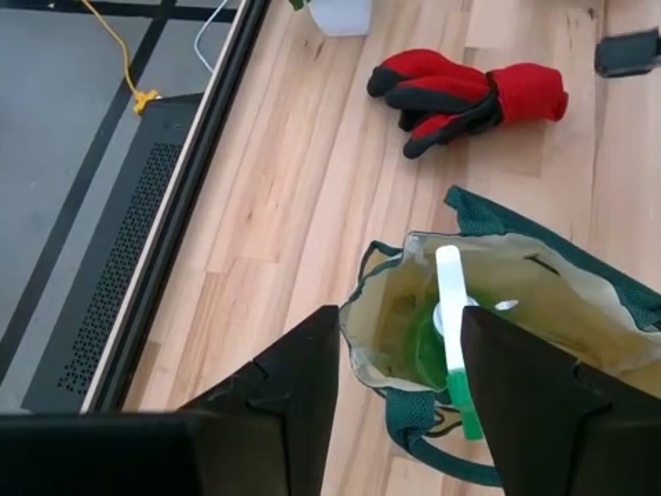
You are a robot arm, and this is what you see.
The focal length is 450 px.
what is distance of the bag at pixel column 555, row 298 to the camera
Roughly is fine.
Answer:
About 0.24 m.
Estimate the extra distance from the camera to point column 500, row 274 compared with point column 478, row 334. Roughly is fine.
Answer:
About 0.16 m.
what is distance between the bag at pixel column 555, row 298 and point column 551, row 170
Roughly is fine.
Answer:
About 0.21 m.
